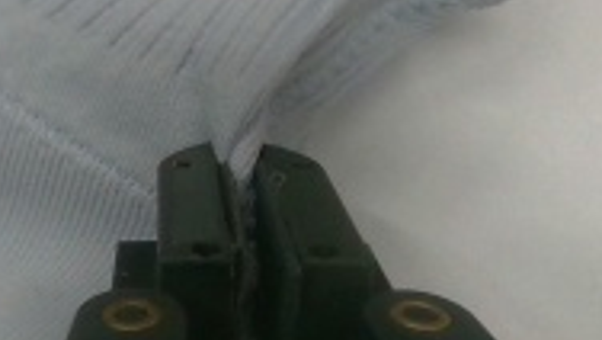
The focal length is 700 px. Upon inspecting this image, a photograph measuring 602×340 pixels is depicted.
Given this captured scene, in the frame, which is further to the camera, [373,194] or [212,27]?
[373,194]

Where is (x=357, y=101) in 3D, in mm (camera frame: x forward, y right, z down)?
(160, 12, -15)

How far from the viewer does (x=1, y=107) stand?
0.12 meters

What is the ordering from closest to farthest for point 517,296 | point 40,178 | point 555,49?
1. point 40,178
2. point 517,296
3. point 555,49

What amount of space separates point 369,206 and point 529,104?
4.5 cm

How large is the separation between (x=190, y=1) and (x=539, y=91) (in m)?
0.08

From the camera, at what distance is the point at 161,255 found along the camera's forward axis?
79mm

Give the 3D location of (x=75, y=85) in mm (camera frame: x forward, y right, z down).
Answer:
(127, -43, -16)

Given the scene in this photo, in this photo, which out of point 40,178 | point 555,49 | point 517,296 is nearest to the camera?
point 40,178

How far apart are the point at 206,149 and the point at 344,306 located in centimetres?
4.4

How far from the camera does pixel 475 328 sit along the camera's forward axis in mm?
75

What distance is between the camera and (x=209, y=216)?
0.09m

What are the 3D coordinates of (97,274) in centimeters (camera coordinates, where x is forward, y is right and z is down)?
(11.8, -3.6, 1.8)

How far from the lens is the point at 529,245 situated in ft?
0.50

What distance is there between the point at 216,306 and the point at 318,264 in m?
0.01

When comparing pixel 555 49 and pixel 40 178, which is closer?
pixel 40 178

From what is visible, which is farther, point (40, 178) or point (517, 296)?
point (517, 296)

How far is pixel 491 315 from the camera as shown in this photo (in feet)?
0.48

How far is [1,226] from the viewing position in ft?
0.40

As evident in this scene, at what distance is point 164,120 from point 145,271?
45 millimetres

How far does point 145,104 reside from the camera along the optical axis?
0.13 meters

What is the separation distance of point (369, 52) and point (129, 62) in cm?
4.9

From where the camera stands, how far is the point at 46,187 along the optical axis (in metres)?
0.12
